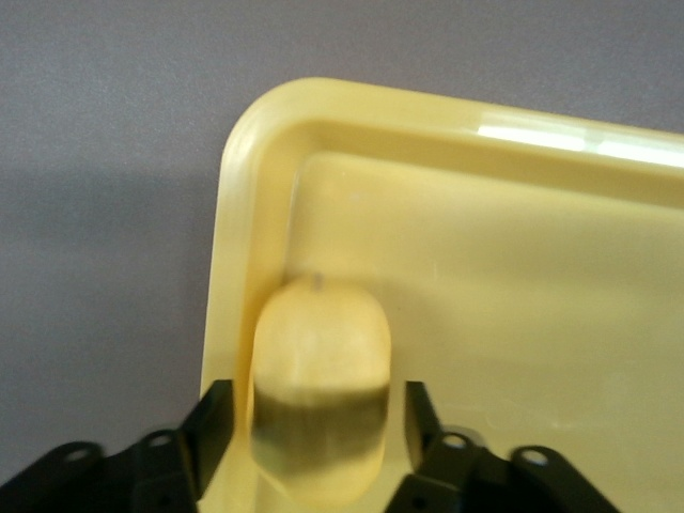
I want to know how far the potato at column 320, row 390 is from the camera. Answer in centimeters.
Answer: It's 15.3 cm away.
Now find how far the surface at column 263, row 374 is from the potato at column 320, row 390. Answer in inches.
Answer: It comes to 0.9 in.
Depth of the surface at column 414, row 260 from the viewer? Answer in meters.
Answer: Close to 0.190 m.
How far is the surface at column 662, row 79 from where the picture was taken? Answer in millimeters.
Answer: The camera is 172 mm from the surface at column 662, row 79.
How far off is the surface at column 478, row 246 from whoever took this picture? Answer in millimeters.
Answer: The camera is 189 mm from the surface at column 478, row 246.
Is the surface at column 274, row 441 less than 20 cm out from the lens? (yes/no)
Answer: yes
